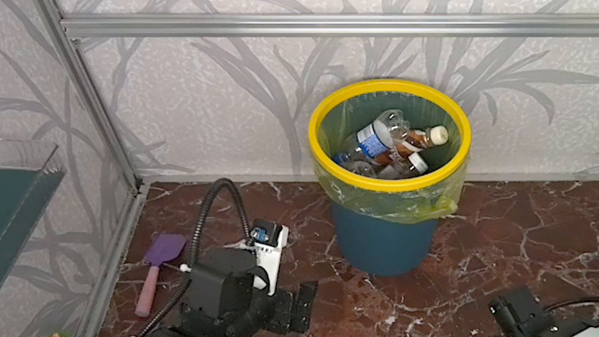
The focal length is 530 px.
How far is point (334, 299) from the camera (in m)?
1.035
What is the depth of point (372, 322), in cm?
99.9
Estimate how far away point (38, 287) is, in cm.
93.4
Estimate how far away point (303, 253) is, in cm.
110.7
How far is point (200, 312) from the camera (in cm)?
56.4
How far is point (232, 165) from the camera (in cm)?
125.8
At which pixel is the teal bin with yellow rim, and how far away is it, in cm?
(389, 172), 99.8 cm
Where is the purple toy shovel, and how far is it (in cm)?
(162, 247), 109.3 cm
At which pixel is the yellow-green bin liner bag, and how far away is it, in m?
(395, 167), 0.992 m
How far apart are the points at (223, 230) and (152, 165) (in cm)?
27.0
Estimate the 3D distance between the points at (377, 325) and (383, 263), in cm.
14.6
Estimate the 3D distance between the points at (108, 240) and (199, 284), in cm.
74.6
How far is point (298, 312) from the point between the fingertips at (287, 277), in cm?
9.6
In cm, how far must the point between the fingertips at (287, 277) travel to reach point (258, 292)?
11.4
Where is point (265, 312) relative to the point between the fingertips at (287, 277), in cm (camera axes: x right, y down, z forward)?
-1.1, 3.2, -11.8
